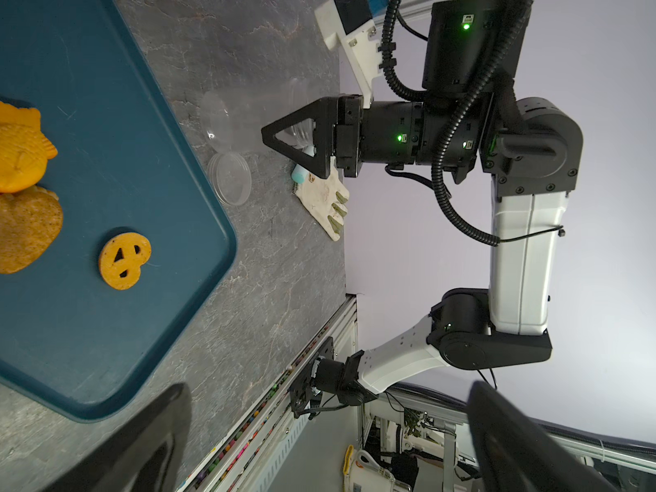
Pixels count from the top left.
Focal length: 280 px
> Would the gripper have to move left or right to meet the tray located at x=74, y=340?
left
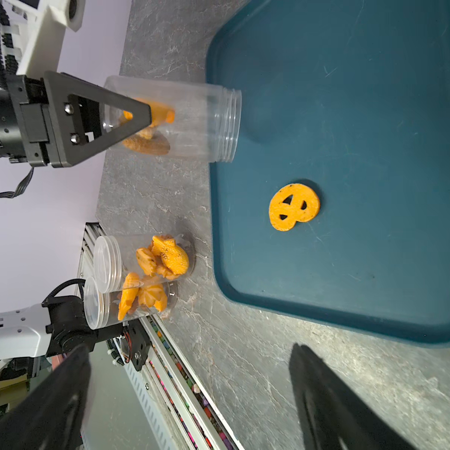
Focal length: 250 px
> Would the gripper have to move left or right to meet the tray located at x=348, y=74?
right
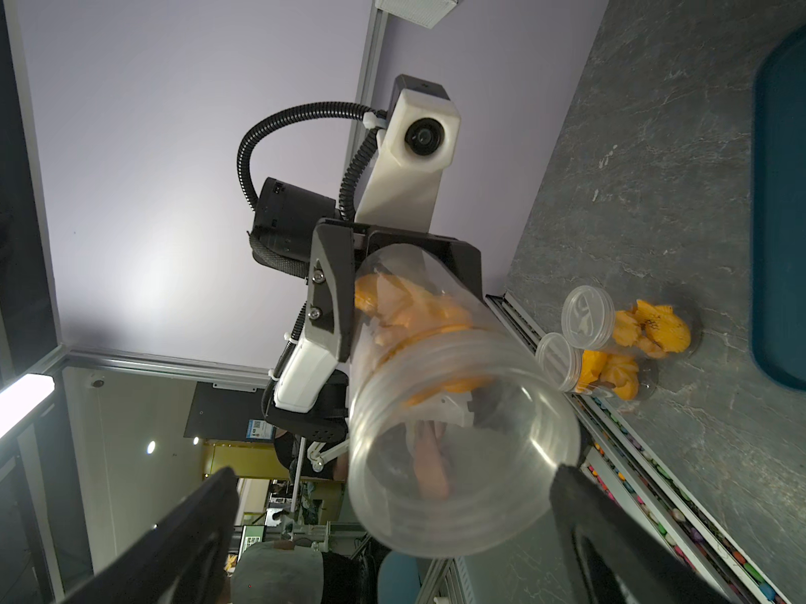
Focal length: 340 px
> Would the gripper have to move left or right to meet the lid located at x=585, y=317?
right
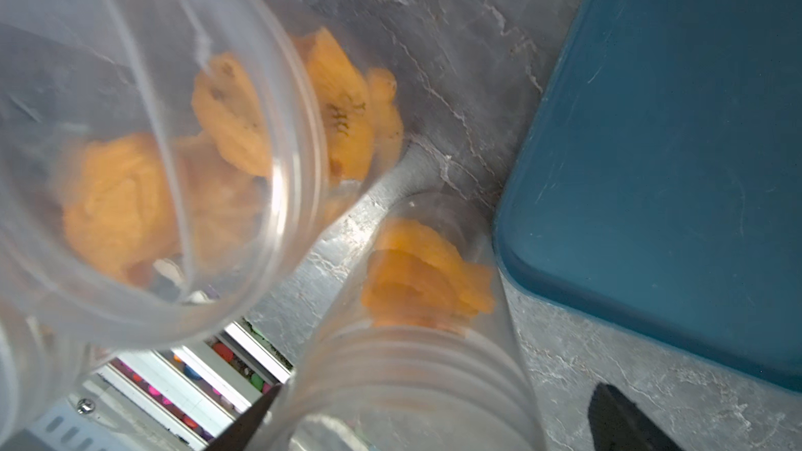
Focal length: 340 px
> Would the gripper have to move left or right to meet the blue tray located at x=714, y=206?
right
